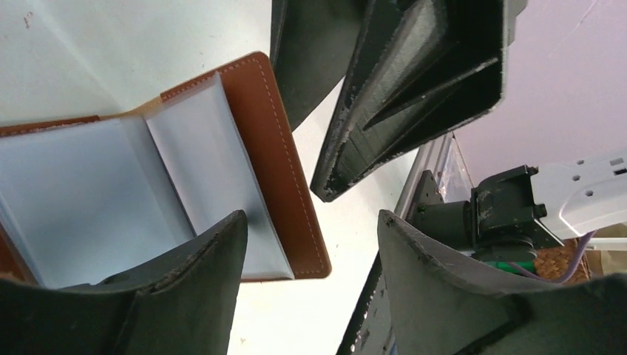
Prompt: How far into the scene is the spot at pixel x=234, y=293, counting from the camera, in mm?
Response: 124 mm

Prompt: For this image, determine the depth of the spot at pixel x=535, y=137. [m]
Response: 0.590 m

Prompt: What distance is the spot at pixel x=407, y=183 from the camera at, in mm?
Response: 434 mm

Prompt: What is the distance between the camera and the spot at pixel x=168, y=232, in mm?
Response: 163 mm

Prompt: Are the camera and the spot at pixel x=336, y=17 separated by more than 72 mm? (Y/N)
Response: Y

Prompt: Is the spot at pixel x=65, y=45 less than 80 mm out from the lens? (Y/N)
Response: N

